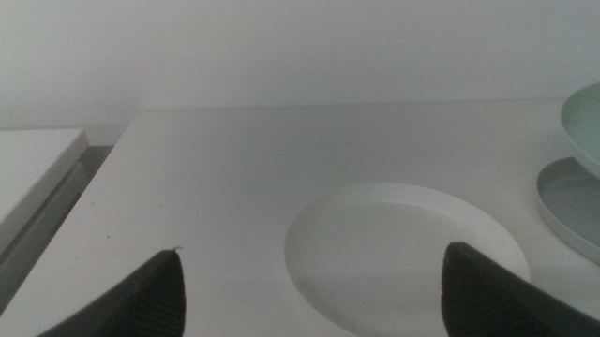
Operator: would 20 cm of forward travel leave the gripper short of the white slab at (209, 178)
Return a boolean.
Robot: true
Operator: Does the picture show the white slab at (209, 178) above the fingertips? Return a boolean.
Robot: true
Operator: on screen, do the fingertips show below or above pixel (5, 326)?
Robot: above
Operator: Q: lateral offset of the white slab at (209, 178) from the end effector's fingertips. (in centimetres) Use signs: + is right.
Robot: -10.5
